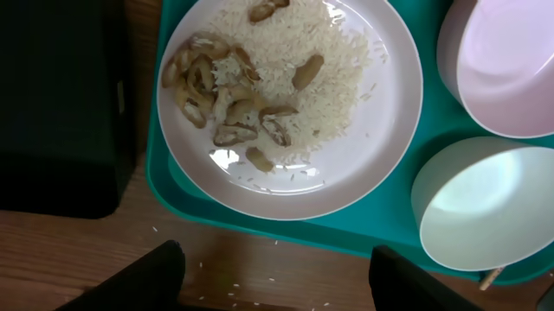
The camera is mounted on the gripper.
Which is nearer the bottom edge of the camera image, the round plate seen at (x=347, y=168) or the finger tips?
The finger tips.
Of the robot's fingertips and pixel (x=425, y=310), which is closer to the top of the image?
The robot's fingertips.
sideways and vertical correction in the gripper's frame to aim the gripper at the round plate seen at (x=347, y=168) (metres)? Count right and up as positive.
[0.060, -0.043]
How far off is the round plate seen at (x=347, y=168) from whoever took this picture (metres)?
0.240
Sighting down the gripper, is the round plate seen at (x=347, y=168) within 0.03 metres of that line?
Nope.
